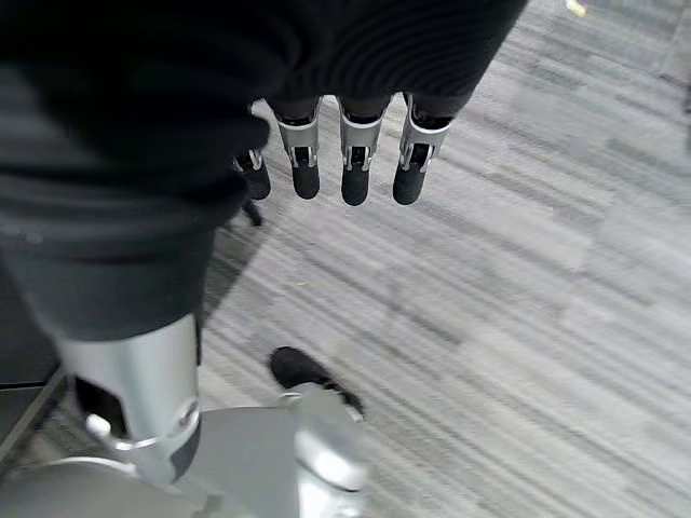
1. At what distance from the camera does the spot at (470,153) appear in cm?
approx. 66.1cm
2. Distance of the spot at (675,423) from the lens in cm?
approx. 52.1cm
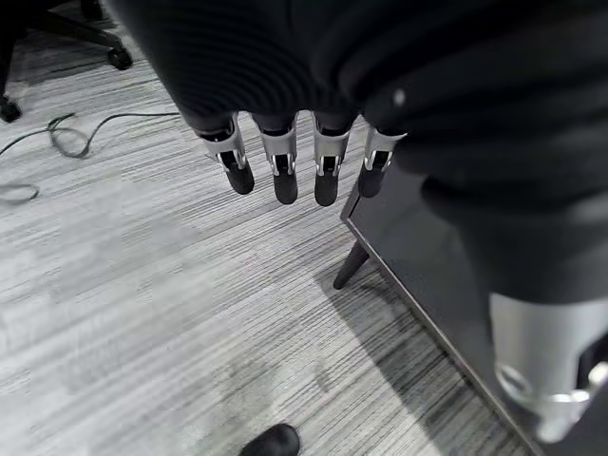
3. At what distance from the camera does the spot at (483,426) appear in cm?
approx. 54.5cm
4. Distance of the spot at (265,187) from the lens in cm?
approx. 71.9cm
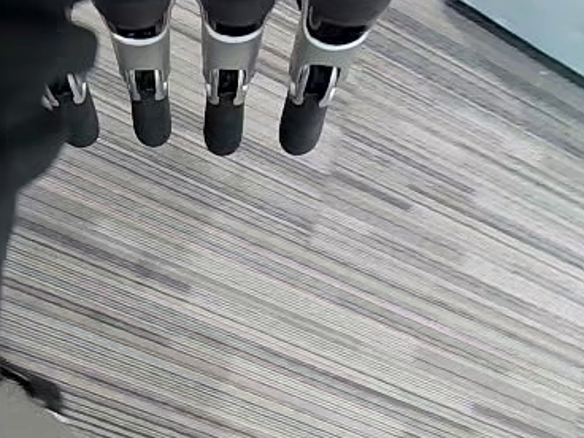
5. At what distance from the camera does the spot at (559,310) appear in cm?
approx. 79.1cm
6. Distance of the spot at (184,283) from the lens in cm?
approx. 55.6cm
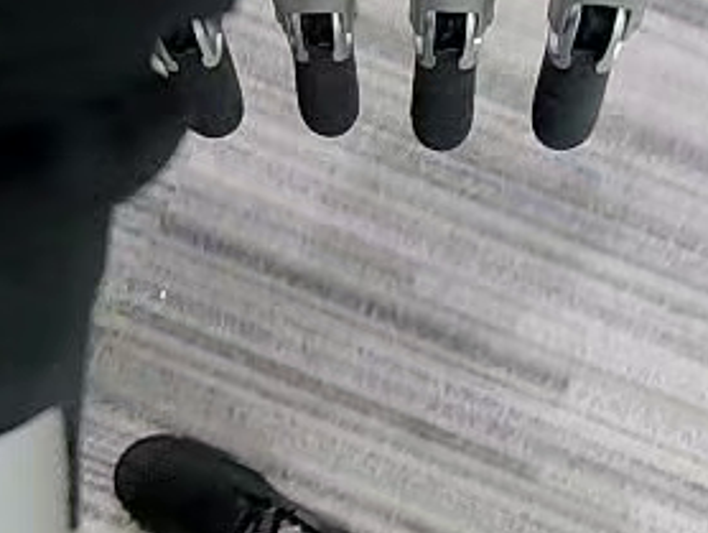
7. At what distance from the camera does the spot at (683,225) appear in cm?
approx. 58.9cm
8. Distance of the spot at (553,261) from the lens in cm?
approx. 57.8cm
